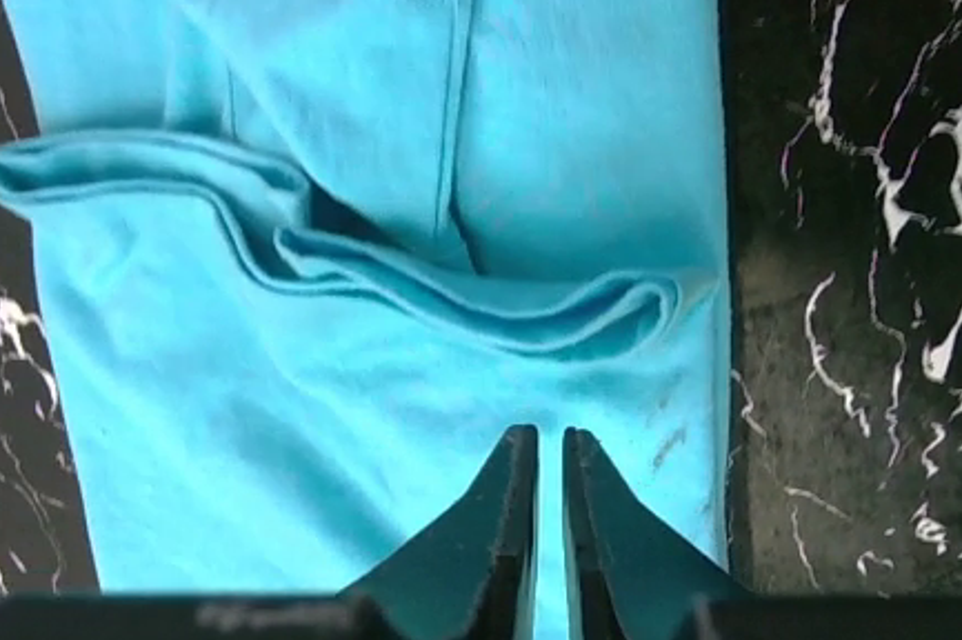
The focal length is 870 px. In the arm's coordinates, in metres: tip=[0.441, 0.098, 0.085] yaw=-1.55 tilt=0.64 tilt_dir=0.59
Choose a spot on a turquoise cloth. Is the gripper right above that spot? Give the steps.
Turquoise cloth: pixel (367, 190)
Spot straight below the gripper: (634, 351)
Error right in the picture ~ -0.059 m
Error up in the picture ~ 0.033 m
Picture right, in the arm's axes = (cos(yaw), sin(yaw)) = (cos(-1.55), sin(-1.55)) = (0.021, -1.000)
Picture up, in the arm's axes = (-sin(yaw), cos(yaw)) = (1.000, 0.021)
Move = error right * picture right + error up * picture up = -0.059 * (0.021, -1.000) + 0.033 * (1.000, 0.021) = (0.032, 0.060) m
Goal = tip + move = (0.441, 0.098) + (0.032, 0.060) = (0.473, 0.158) m
Distance to move = sqrt(0.032**2 + 0.060**2) = 0.068 m
Lined up (within 0.02 m)? 0.068 >= 0.02, so no
